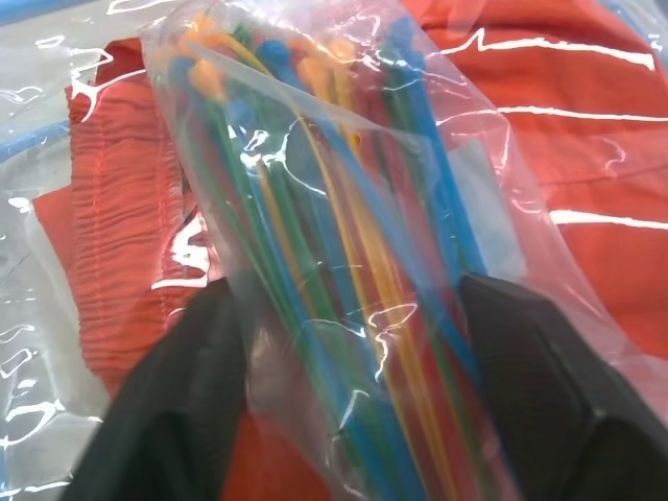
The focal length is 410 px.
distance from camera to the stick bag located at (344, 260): 3.5 inches
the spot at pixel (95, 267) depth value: 4.0 inches
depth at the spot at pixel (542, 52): 5.4 inches
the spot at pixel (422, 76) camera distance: 4.5 inches
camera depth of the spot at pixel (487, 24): 5.5 inches
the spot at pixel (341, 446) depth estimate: 3.2 inches
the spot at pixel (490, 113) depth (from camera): 4.9 inches
